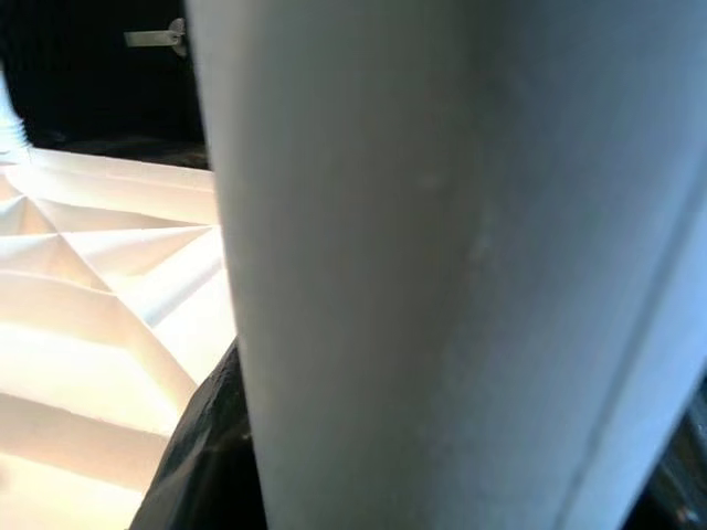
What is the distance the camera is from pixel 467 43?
4.1 centimetres

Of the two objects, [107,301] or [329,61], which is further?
[107,301]

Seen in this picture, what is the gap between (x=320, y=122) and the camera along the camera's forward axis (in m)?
0.047

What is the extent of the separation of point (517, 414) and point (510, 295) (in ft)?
0.055

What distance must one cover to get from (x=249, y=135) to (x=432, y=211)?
0.021 m

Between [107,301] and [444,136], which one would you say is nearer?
[444,136]

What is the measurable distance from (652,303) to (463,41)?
3.8 cm

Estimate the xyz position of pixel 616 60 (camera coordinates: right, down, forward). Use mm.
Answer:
(25, -19, 42)

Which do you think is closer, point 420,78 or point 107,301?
point 420,78

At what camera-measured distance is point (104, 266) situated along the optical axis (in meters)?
0.255

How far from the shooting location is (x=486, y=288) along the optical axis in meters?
0.049

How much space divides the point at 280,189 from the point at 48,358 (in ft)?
0.619

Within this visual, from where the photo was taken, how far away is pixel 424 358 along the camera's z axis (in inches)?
2.10

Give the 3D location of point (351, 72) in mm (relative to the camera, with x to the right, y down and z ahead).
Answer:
(0, -19, 45)

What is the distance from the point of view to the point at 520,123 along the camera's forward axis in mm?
43

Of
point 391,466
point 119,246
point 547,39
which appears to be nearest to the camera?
point 547,39

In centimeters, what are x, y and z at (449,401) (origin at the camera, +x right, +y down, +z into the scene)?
(1.2, 1.7, 5.5)

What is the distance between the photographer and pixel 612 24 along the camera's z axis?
0.040 metres

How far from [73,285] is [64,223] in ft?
0.380

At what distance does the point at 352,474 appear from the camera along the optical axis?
6.2 centimetres

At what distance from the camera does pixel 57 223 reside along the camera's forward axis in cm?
31.8

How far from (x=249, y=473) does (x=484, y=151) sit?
5.6 centimetres

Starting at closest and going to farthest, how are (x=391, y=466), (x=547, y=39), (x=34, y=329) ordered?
(x=547, y=39) → (x=391, y=466) → (x=34, y=329)
